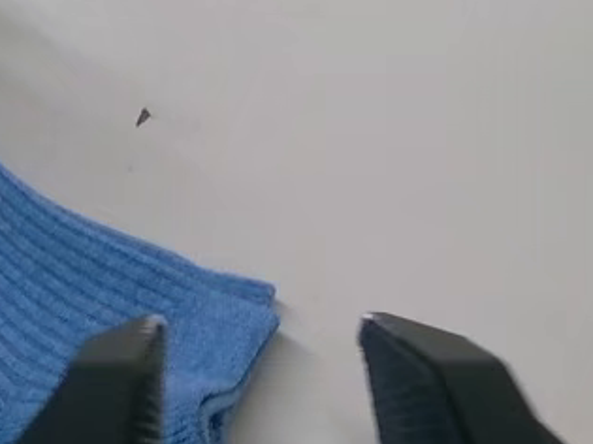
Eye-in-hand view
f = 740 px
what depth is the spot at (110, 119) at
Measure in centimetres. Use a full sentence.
The spot at (110, 119) is at a depth of 20.8 centimetres.
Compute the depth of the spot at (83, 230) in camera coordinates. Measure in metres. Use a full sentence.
From where the picture was taken, the spot at (83, 230) is about 0.168 metres away.
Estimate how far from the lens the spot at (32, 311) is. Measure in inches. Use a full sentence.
The distance from the camera to the spot at (32, 311) is 6.2 inches.
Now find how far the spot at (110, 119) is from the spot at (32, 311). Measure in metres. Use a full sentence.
The distance separating the spot at (32, 311) and the spot at (110, 119) is roughly 0.070 metres.
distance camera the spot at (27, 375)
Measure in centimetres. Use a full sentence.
The estimated depth of the spot at (27, 375) from the camera is 14.9 centimetres.
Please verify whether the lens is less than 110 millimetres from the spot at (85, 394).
Yep
